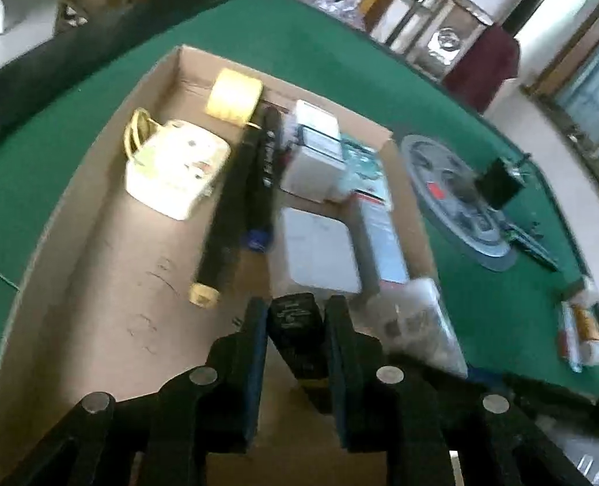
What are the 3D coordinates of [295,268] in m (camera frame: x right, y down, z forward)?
(-0.002, 0.013, 0.174)

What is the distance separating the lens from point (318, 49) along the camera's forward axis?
0.46 meters

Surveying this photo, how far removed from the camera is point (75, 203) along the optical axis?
132 millimetres

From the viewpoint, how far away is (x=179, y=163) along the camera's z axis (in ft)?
0.60

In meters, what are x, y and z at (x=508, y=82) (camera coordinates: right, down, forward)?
(1.274, -0.944, 1.707)

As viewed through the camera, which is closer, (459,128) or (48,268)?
(48,268)

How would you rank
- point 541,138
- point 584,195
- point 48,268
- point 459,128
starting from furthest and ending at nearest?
point 541,138 > point 584,195 > point 459,128 > point 48,268

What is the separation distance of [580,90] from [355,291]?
228.0cm

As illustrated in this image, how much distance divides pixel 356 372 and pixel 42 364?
12.1cm

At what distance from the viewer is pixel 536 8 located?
1.24m

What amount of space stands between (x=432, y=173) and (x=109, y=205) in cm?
33.8

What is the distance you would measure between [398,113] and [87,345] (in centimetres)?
45.2

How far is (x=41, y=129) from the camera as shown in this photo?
0.17m

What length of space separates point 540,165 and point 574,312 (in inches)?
58.34

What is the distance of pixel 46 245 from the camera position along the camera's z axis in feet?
0.36

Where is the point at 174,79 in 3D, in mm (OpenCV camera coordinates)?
(-96, -125, 240)

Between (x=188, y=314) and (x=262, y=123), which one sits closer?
(x=188, y=314)

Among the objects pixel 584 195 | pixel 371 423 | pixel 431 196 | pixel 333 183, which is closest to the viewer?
pixel 371 423

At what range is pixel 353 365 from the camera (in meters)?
0.08

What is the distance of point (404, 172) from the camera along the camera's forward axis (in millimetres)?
271

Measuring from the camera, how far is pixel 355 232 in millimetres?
227

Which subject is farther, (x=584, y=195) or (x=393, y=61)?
(x=584, y=195)

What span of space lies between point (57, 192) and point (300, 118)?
0.552 feet
